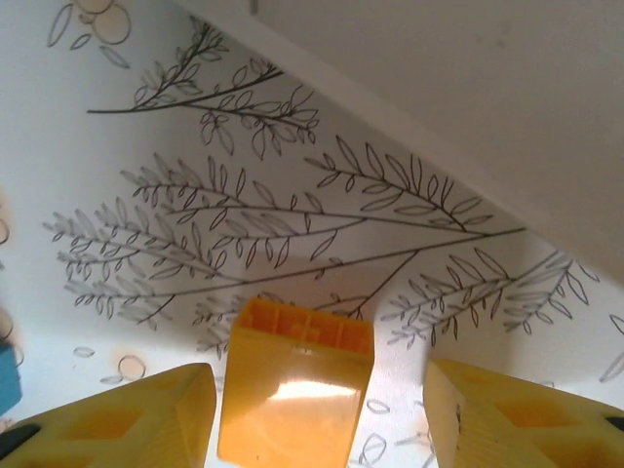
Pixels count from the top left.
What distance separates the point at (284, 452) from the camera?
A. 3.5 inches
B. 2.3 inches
A.
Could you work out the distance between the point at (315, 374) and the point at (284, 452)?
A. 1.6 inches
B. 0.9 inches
B.
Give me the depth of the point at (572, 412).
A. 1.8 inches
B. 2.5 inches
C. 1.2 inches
B.
